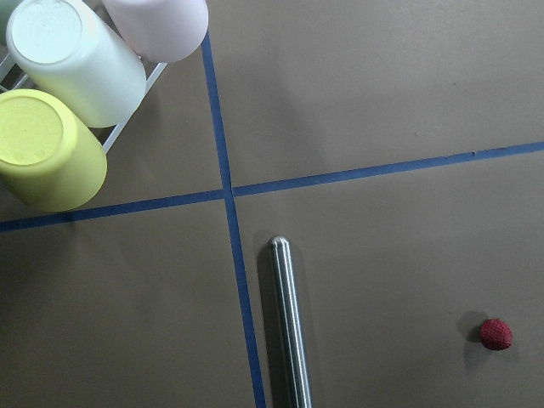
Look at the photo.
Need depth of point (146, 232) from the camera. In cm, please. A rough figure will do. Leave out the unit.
39
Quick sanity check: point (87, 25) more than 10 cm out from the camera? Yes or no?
yes
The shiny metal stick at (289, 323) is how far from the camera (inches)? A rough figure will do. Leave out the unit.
15
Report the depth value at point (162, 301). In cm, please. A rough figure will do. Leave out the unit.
39
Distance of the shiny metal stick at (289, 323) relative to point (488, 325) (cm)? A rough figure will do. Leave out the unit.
20
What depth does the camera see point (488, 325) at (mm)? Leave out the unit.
391
